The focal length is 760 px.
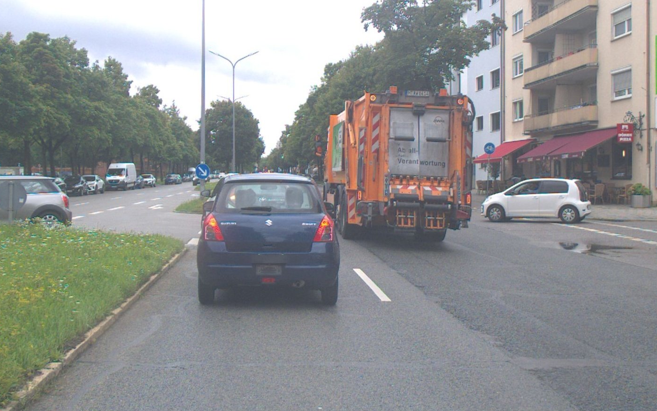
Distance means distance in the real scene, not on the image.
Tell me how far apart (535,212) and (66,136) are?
4506 cm

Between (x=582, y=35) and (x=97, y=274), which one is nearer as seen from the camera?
(x=97, y=274)

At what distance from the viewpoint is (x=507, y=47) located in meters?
51.6

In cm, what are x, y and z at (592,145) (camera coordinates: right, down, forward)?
(1184, -259, 3456)

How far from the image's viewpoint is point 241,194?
29.0 ft

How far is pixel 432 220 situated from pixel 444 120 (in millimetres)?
1990

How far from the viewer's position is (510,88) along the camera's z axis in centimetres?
5091

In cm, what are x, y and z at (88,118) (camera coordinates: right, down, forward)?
(-1927, -668, 5997)

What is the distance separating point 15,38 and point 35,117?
4684mm

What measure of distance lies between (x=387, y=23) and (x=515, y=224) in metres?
15.4

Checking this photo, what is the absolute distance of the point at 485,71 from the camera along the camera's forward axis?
184ft

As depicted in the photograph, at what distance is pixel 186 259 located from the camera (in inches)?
523

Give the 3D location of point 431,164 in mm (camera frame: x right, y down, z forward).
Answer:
(2110, -803, 15697)

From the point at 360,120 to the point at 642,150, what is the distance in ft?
69.7

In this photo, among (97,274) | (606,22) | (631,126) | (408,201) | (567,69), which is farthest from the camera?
(567,69)

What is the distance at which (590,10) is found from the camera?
125ft

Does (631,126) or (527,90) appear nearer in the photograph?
(631,126)

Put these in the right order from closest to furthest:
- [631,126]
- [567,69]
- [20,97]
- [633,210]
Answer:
[633,210]
[631,126]
[567,69]
[20,97]

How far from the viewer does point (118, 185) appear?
72.2 meters

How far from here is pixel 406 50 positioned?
1490 inches

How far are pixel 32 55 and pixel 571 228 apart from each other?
41.6 metres

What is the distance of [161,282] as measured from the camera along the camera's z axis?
414 inches

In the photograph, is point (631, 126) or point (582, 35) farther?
point (582, 35)
